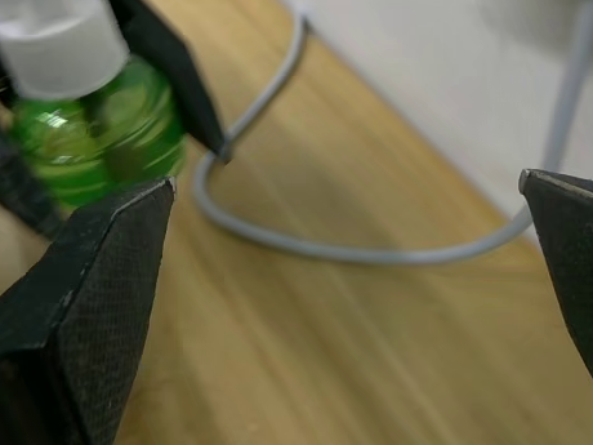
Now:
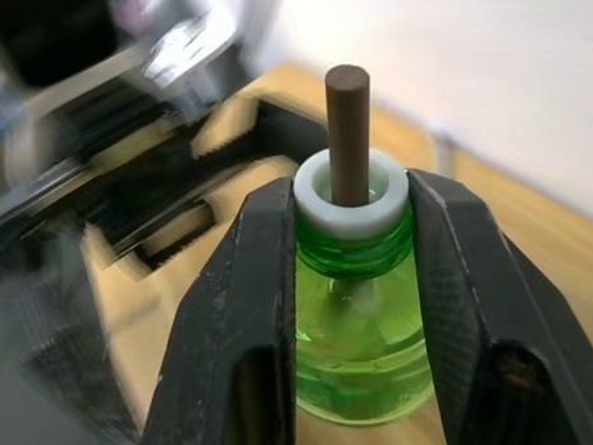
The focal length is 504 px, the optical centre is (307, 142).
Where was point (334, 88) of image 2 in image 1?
moved
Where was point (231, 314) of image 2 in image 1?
on the gripper
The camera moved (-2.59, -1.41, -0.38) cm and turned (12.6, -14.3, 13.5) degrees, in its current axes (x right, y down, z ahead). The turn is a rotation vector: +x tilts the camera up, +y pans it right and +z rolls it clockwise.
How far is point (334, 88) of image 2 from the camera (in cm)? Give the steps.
Match in image 1: it moved, so can't triangulate
Depth ≈ 7.9 cm
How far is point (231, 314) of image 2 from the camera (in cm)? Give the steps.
Match in image 1: it moves with the camera, so can't triangulate
Depth ≈ 6.4 cm
